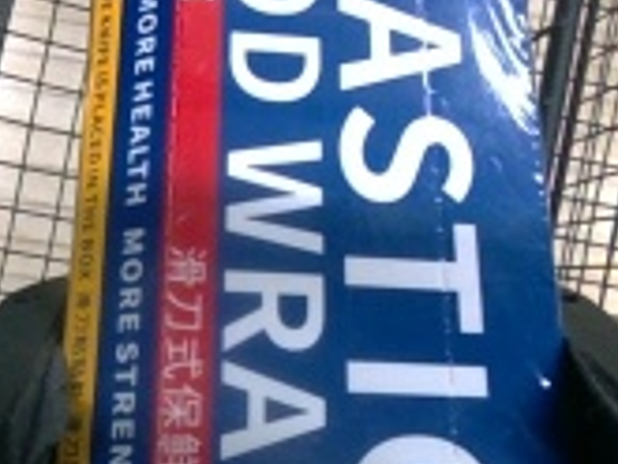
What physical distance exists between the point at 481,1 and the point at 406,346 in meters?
0.042

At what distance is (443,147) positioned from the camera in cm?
9.1

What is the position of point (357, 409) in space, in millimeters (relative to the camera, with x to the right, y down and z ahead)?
(4, 17, 78)

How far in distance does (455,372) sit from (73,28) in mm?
240

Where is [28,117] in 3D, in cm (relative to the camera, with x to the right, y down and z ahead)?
(-9.9, -4.0, 27.9)

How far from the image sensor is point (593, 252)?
1.035ft

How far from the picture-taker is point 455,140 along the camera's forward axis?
9.2 cm

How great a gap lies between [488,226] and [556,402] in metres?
0.019

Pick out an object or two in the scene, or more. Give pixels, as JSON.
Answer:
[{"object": "glossy blue plastic-wrap box", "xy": [353, 267]}]

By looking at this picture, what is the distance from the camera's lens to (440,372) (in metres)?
0.081

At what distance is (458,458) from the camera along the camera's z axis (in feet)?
0.257

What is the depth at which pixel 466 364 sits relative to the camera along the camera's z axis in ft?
0.269

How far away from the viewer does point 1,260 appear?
274 millimetres

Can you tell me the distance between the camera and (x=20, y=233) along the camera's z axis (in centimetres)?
27.6
